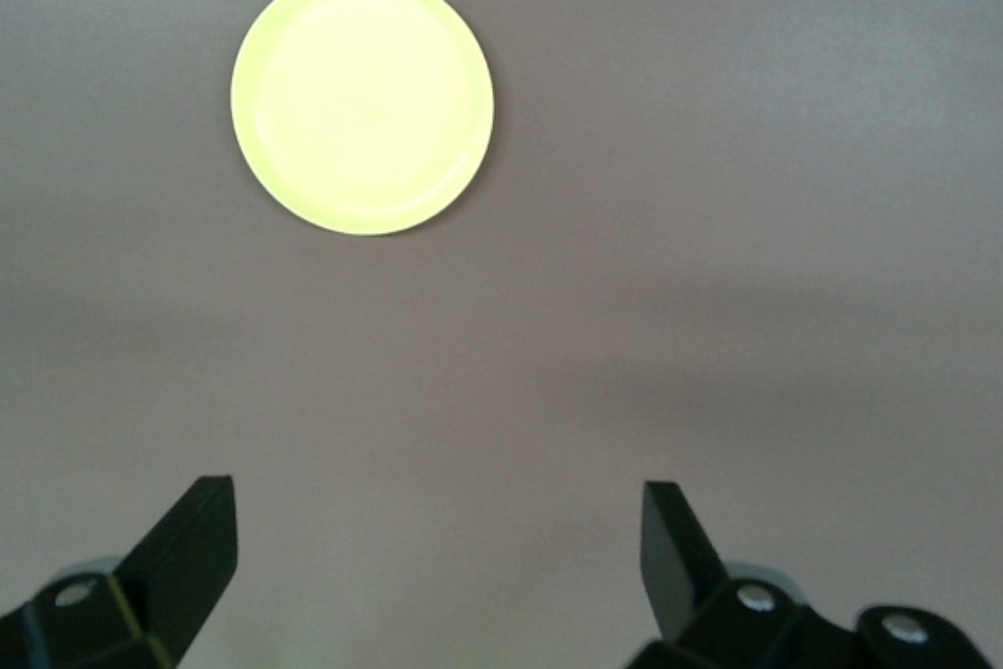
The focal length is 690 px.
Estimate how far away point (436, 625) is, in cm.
60.0
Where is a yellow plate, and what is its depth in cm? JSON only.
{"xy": [363, 79], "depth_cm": 49.8}
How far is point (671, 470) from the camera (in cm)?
57.3
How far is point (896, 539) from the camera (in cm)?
59.2
